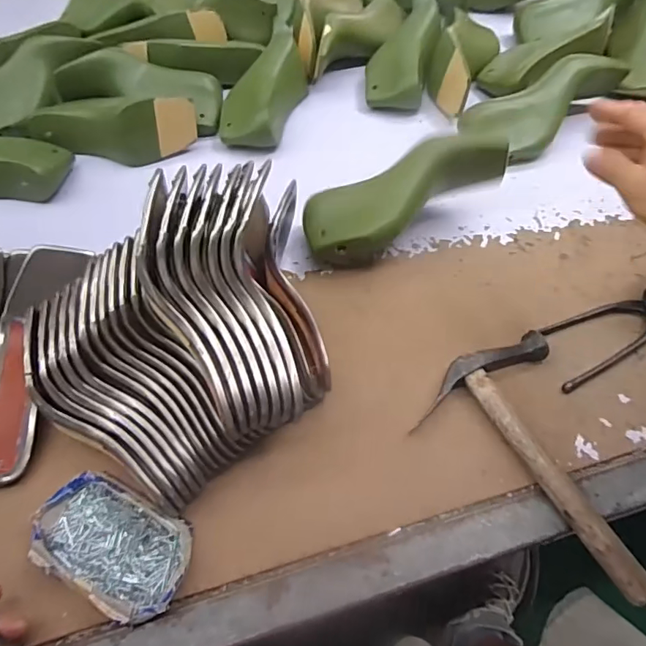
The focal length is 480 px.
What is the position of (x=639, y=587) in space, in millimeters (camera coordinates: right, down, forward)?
(233, 196, 362)

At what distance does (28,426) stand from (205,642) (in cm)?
23.9

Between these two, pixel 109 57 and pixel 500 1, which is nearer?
pixel 109 57

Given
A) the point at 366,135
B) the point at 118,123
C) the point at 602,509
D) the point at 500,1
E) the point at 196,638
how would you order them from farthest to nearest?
1. the point at 500,1
2. the point at 366,135
3. the point at 118,123
4. the point at 602,509
5. the point at 196,638

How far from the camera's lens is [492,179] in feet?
1.744

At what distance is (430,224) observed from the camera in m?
0.583

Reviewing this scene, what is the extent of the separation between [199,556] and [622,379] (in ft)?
1.373

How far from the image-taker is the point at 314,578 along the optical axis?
0.385 meters

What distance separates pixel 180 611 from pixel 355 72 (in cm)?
71.8

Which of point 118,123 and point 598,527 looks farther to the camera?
point 118,123

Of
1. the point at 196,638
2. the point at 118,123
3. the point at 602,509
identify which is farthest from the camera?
the point at 118,123

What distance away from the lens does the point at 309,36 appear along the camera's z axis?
701 mm

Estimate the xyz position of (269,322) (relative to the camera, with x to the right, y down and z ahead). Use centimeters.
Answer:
(-4.4, -0.1, 39.9)

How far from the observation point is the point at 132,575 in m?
0.373

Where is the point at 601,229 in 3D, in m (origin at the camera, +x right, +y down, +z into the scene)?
(0.326, -0.110, 0.575)

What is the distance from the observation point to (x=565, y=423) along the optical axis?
450mm

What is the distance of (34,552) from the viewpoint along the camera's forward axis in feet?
1.211

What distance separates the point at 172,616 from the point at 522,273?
0.468m

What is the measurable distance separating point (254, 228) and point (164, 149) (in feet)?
0.727

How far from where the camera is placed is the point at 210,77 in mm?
677

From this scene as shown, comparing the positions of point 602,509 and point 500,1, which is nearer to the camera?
point 602,509

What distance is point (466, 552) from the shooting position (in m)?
0.391

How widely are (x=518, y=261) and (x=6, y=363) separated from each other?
1.750 ft
